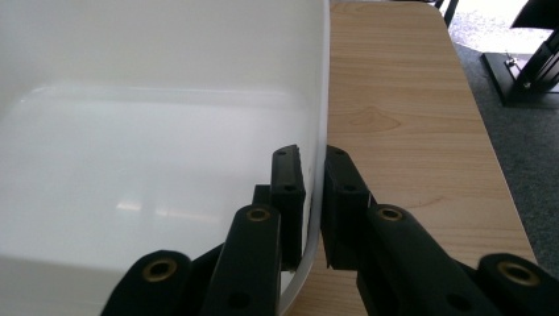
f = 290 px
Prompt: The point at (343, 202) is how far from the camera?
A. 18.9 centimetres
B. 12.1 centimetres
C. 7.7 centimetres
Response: C. 7.7 centimetres

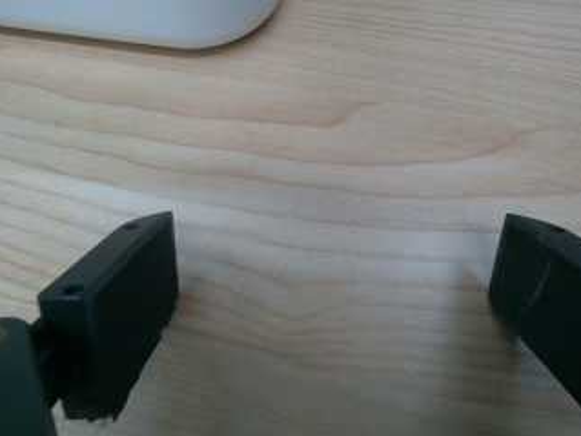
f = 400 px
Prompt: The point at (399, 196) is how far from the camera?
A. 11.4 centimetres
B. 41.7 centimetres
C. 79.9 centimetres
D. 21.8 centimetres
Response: A. 11.4 centimetres

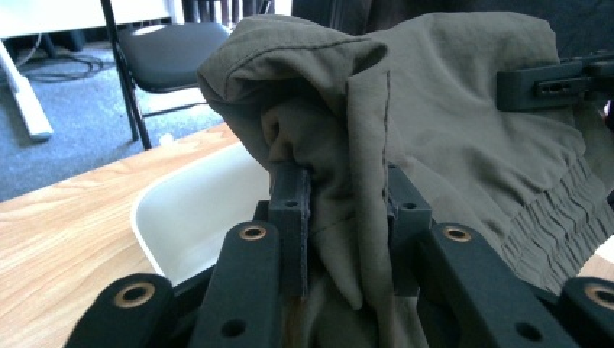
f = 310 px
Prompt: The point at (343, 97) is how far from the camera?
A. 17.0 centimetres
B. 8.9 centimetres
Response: B. 8.9 centimetres

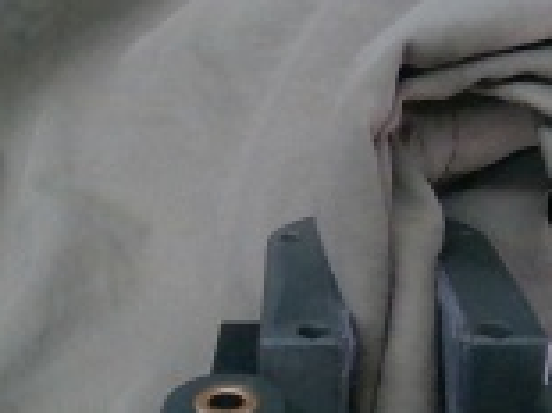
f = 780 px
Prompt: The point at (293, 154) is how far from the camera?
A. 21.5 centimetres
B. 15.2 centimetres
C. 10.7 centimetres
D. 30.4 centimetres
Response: C. 10.7 centimetres

